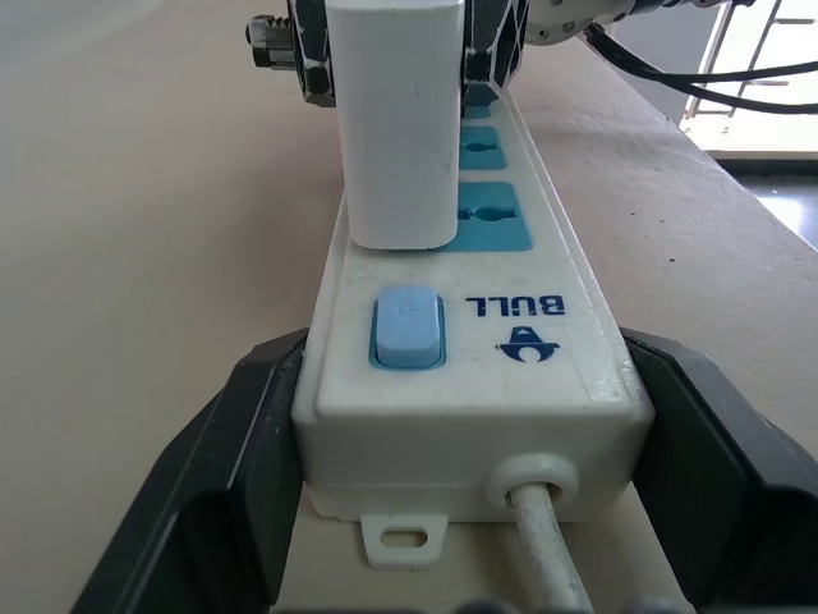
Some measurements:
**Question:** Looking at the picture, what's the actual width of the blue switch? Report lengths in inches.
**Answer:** 0.5 inches.

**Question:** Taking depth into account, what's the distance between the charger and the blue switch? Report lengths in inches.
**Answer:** 1.4 inches.

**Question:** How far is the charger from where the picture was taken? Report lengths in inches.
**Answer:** 3.4 inches.

